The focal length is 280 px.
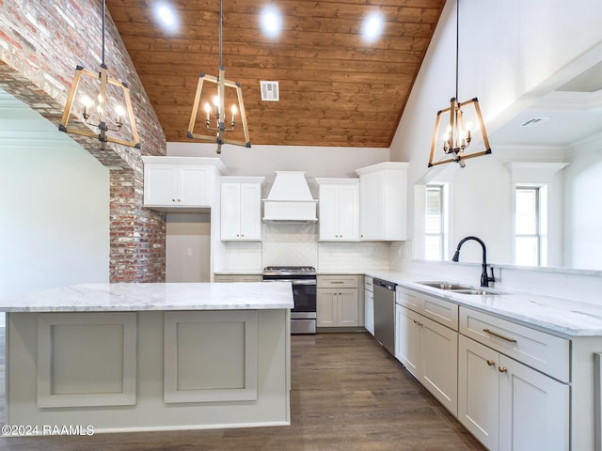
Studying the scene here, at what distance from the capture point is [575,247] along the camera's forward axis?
1.75 m

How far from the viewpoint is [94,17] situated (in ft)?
9.52

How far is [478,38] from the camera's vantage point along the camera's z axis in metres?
2.65

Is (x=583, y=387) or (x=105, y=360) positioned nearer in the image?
(x=583, y=387)

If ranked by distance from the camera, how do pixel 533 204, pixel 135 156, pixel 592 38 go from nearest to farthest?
pixel 592 38 → pixel 533 204 → pixel 135 156

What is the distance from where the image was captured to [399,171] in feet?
13.3

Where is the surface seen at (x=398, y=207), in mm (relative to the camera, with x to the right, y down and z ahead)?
(1422, -268, 4051)

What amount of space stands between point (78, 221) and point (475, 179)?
5.36 metres

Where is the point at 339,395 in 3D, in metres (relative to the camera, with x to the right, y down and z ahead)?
(0.33, 1.48, 2.41)

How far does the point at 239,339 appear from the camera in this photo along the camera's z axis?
6.39ft

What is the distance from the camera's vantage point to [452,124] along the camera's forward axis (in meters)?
2.14

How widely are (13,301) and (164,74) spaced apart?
10.4ft

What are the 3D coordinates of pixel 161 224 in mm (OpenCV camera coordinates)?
(-2208, -22, 4383)

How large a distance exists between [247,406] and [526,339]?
5.78 feet

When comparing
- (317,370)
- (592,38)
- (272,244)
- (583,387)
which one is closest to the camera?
(583,387)

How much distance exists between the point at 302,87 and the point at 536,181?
3.00m

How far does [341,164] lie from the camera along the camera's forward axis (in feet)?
15.6

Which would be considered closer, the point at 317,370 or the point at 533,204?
the point at 533,204

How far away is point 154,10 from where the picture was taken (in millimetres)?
3176

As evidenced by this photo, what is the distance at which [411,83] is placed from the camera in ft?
12.8

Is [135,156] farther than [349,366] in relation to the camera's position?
Yes

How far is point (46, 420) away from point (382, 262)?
419 centimetres

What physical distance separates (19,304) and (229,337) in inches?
50.7
